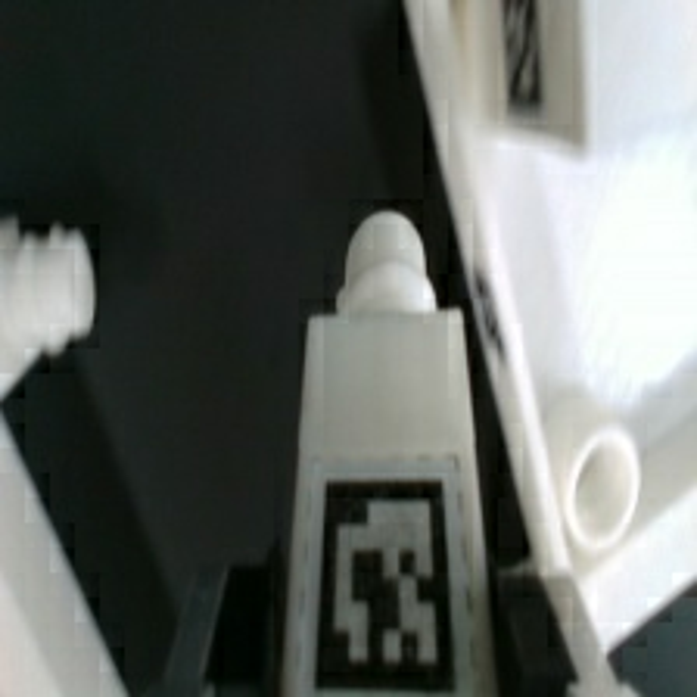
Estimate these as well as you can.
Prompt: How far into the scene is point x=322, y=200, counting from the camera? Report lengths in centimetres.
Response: 20.0cm.

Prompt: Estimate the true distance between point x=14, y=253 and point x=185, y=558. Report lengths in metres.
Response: 0.094m.

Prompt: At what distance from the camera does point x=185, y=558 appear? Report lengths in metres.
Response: 0.215m.

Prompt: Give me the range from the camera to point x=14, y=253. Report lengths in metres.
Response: 0.175m.

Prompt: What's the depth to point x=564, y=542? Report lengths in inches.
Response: 8.2in.

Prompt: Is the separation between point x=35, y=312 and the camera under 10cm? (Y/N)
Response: N.

